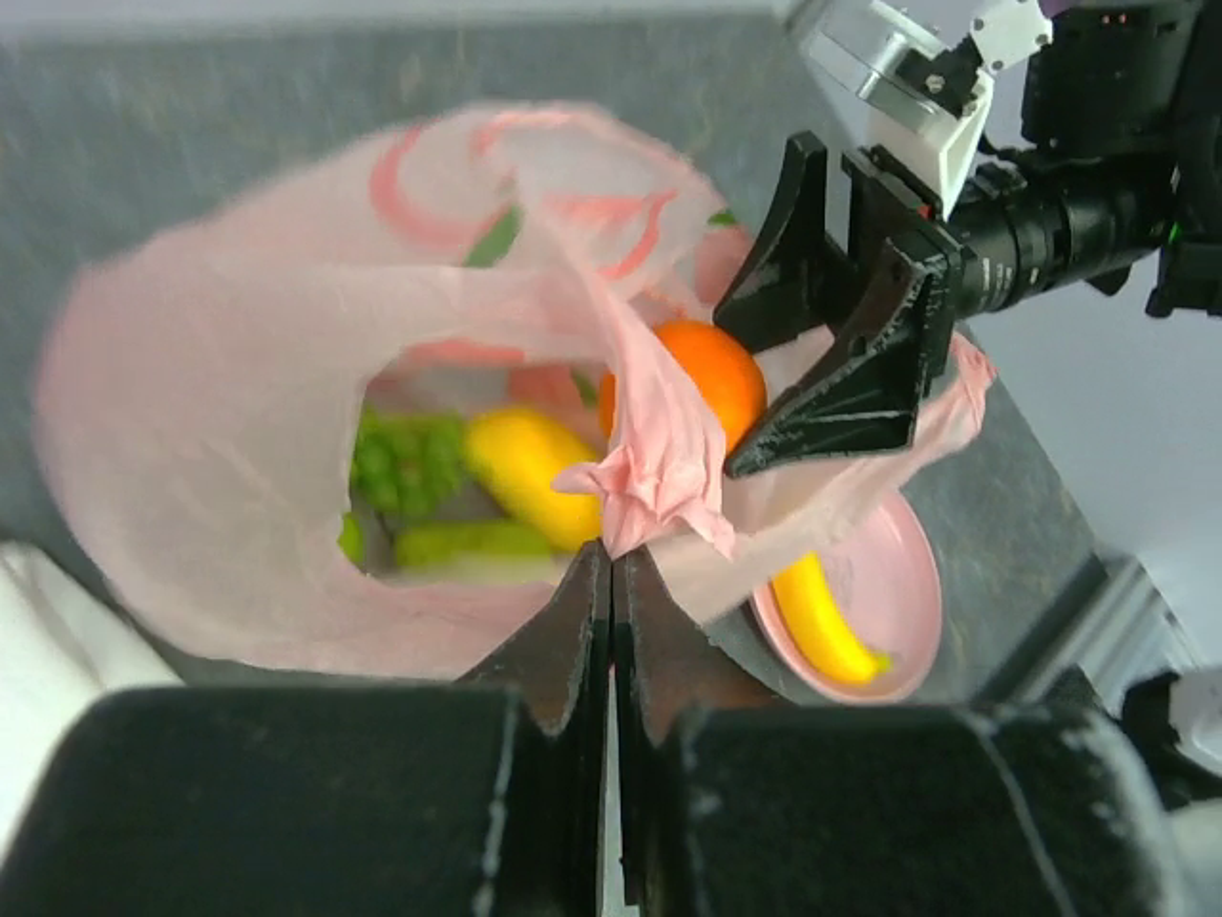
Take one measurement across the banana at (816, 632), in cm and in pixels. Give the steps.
Actual span: about 3.8 cm
Opposite edges: (796, 647), (840, 616)
Apparent span = sqrt((840 - 796)^2 + (647 - 616)^2) = 54 px
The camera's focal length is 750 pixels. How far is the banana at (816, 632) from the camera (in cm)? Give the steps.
Depth = focal length * actual span / apparent span = 750 * 3.8 / 54 = 52.8 cm
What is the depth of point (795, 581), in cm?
53.4
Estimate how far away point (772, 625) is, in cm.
53.2
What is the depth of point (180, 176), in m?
0.45
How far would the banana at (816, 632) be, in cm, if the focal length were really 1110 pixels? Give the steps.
Depth = focal length * actual span / apparent span = 1110 * 3.8 / 54 = 78.1 cm
